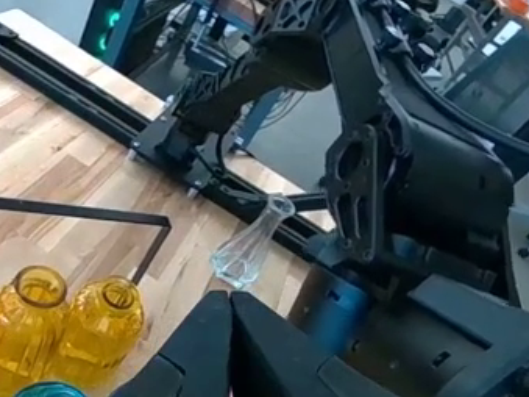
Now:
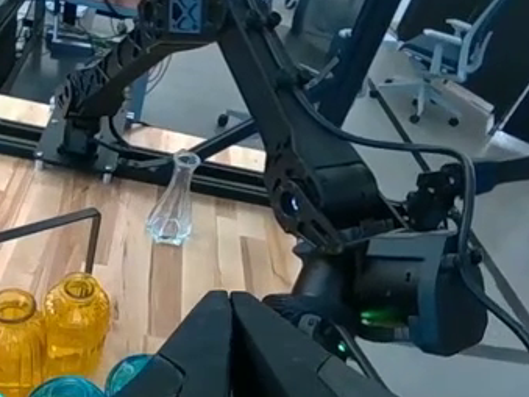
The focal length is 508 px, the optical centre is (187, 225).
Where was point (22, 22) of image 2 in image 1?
[170, 23]
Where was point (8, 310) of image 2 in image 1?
[36, 289]
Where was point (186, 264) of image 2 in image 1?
hidden
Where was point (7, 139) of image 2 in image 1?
[111, 119]
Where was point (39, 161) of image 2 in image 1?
[133, 151]
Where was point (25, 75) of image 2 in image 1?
[155, 71]
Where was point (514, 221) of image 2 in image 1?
out of view
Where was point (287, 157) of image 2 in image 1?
moved
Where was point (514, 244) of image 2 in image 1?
out of view
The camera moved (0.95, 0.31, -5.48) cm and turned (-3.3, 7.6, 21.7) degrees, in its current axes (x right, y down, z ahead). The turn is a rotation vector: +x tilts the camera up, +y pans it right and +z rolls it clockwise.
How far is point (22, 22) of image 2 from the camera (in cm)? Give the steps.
Match in image 1: (170, 23)
Lens distortion: small
With the camera's turn undone = (170, 23) rotated by (3.3, -7.6, -21.7) degrees = (19, 18)
Disparity in y = 18 - 22 = -4 px, too small to triangulate
Depth ≈ 267.2 cm
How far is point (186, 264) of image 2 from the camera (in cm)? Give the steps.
Match in image 1: hidden, so can't triangulate
Depth ≈ 70.2 cm
